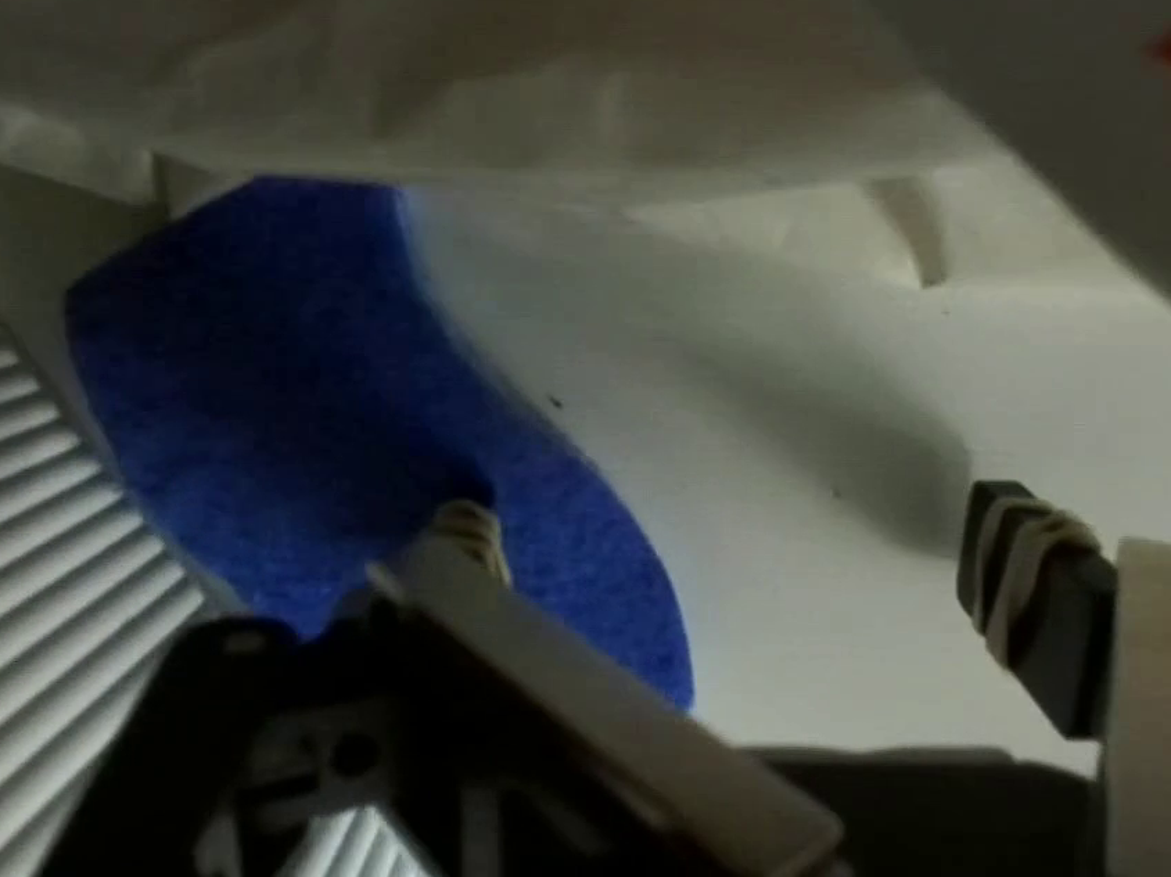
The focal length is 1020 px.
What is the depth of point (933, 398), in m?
0.17
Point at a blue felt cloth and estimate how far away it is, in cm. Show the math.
Position in the image: (304, 417)
Edge pixels: (240, 596), (510, 402)
Size in pixels = √((510 - 240)² + (596 - 402)²) = 332 px
Real size ≈ 5.7 cm
Depth = focal length × real size / size in pixels = 1020 × 5.7 / 332 = 17.5 cm
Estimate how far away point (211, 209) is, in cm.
17.3
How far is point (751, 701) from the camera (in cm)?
18.6
